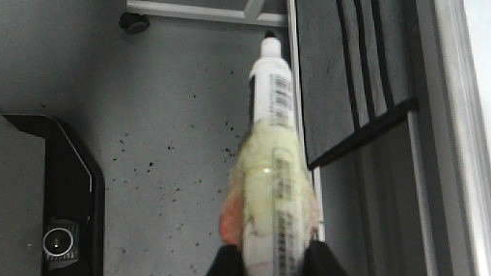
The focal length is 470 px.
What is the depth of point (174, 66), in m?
1.131
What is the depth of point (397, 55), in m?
0.462
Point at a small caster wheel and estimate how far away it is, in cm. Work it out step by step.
Position in the image: (132, 22)
Opposite edges: (119, 23), (149, 23)
Apparent size = 149 - 119 = 30 px
Actual size: about 6.7 cm
Depth = focal length * actual size / apparent size = 470 * 6.7 / 30 = 105.0 cm
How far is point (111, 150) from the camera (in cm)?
104.1
